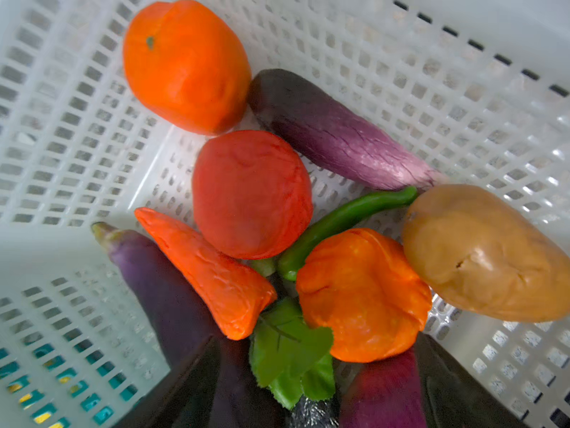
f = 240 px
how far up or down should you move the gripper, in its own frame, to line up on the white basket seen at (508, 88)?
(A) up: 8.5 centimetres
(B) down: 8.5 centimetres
A
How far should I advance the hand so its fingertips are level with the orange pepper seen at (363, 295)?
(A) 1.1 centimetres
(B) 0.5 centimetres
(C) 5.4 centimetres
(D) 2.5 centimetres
D
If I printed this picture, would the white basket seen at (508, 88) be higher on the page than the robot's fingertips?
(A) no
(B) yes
B
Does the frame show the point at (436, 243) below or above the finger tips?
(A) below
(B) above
B
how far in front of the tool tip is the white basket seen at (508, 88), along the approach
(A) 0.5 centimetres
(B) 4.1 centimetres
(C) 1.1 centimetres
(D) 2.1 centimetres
B
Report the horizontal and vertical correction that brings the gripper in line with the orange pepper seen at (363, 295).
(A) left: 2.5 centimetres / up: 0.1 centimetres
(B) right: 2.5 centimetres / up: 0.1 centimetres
B
